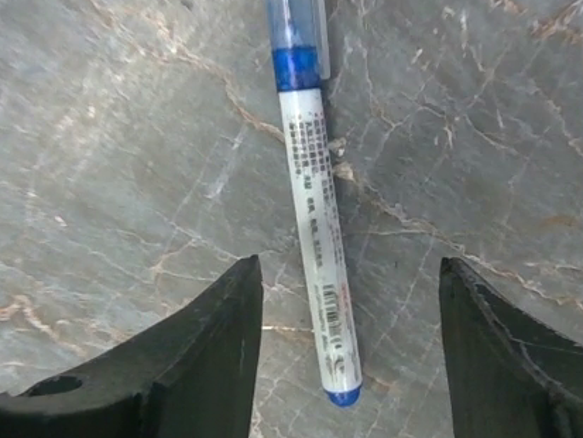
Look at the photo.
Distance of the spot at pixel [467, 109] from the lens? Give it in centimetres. The camera is 16.4 cm from the spot at pixel [467, 109].
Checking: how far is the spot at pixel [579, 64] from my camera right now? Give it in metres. About 0.158 m from the camera.
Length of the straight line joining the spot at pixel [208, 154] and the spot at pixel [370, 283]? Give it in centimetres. I'd say 6.0 cm.
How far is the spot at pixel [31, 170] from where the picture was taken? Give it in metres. 0.180 m or so.
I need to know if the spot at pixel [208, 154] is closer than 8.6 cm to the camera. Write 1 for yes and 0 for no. 0
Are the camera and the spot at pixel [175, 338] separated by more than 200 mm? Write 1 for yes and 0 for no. 0
